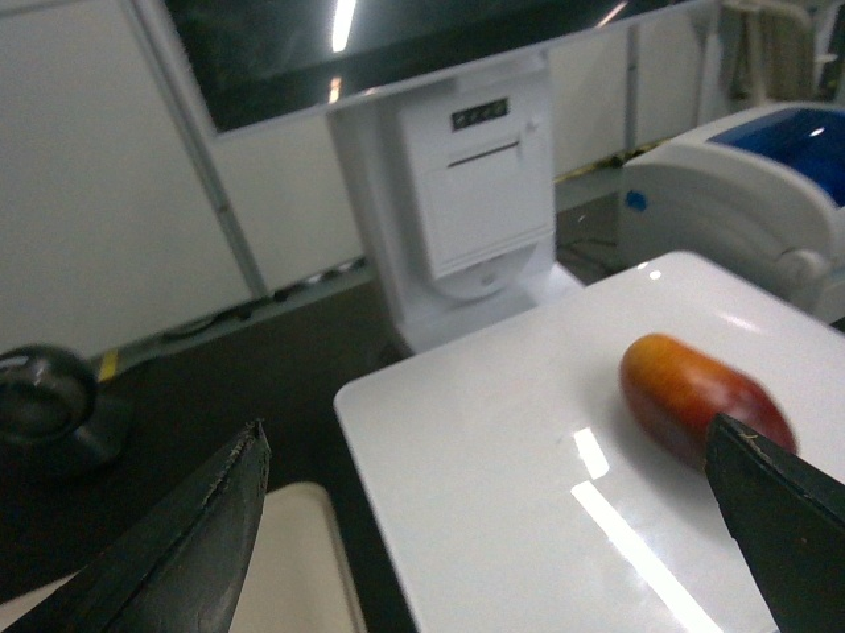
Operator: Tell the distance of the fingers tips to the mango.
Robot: 24.3 cm
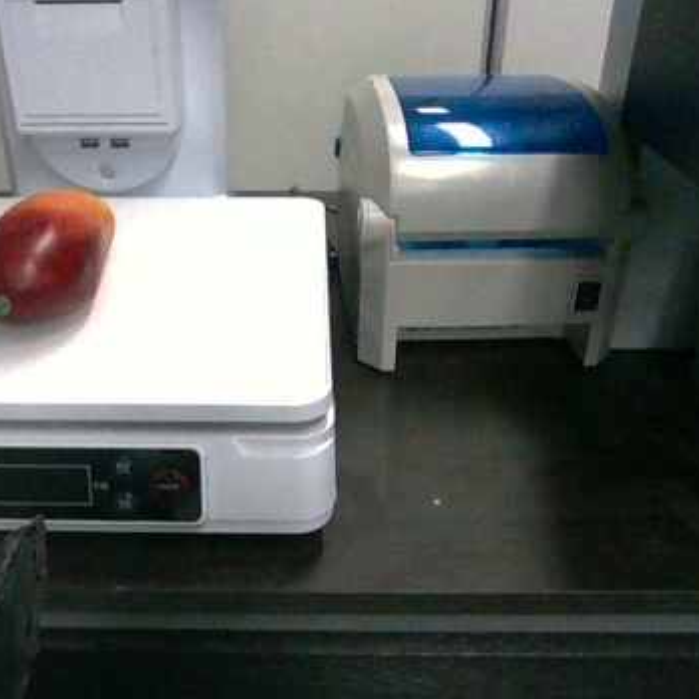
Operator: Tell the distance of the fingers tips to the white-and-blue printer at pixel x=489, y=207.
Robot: 43.1 cm
